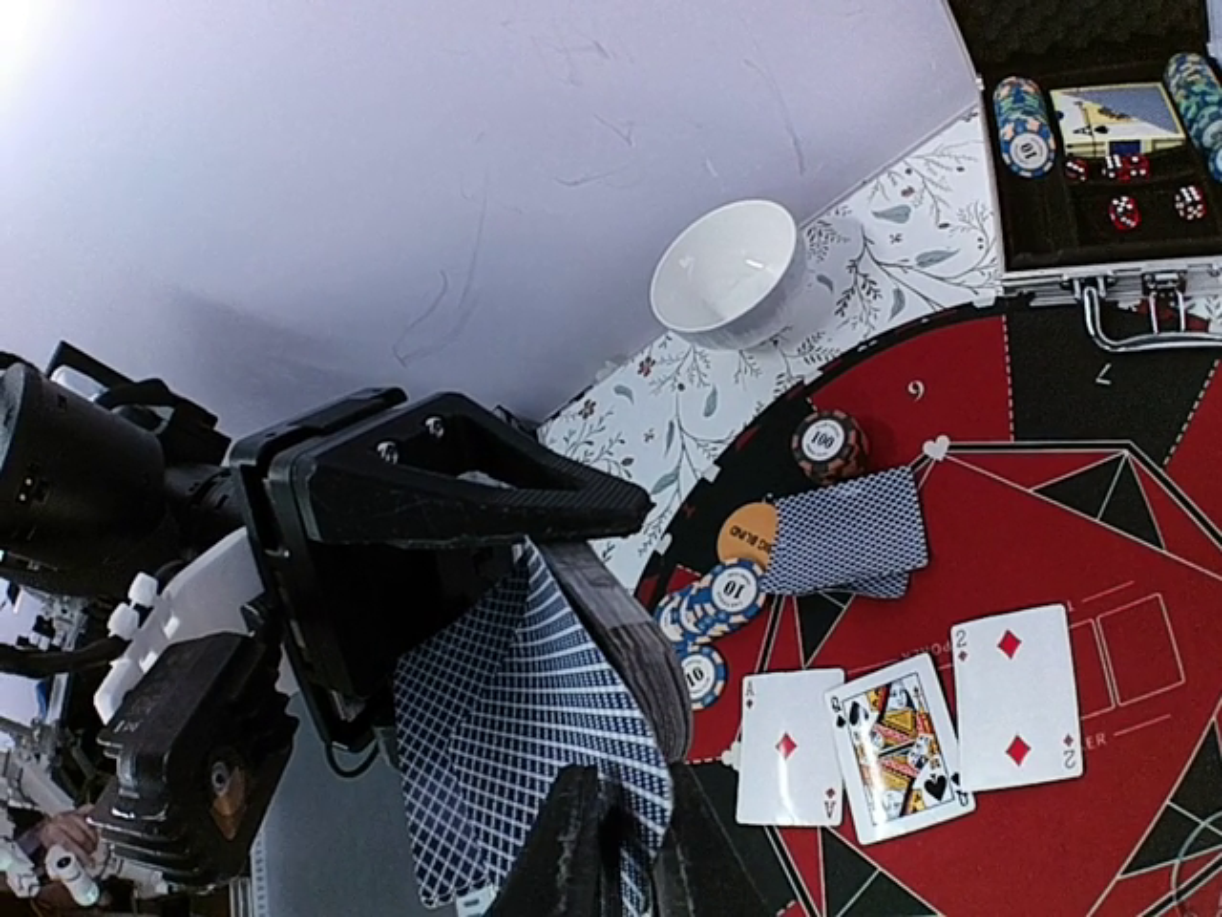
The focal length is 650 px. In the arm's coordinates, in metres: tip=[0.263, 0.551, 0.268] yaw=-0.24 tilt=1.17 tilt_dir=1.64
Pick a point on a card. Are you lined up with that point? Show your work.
Card: pixel (898, 749)
Spot straight below the gripper: (928, 806)
Offset right in the picture ≈ -0.011 m
Offset up in the picture ≈ 0.031 m
Picture right, in the arm's axes = (cos(yaw), sin(yaw)) = (cos(-0.24), sin(-0.24)) = (0.971, -0.238)
Picture up, in the arm's axes = (-sin(yaw), cos(yaw)) = (0.238, 0.971)
Move = offset right * picture right + offset up * picture up = -0.011 * (0.971, -0.238) + 0.031 * (0.238, 0.971) = (-0.003, 0.033) m
Target = tip + move = (0.263, 0.551) + (-0.003, 0.033) = (0.260, 0.584) m
Distance to move = sqrt((-0.003)^2 + 0.033^2) = 0.033 m
Lined up (within 0.02 m)? 0.033 >= 0.02, so no
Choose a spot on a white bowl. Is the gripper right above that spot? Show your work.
White bowl: pixel (732, 276)
Spot straight below the gripper: (928, 806)
Offset right in the picture ≈ -0.041 m
Offset up in the picture ≈ 0.368 m
Picture right, in the arm's axes = (cos(yaw), sin(yaw)) = (cos(-0.24), sin(-0.24)) = (0.971, -0.238)
Picture up, in the arm's axes = (-sin(yaw), cos(yaw)) = (0.238, 0.971)
Move = offset right * picture right + offset up * picture up = -0.041 * (0.971, -0.238) + 0.368 * (0.238, 0.971) = (0.048, 0.367) m
Target = tip + move = (0.263, 0.551) + (0.048, 0.367) = (0.311, 0.918) m
Distance to move = sqrt(0.048^2 + 0.367^2) = 0.370 m
Lined up (within 0.02 m)? 0.370 >= 0.02, so no
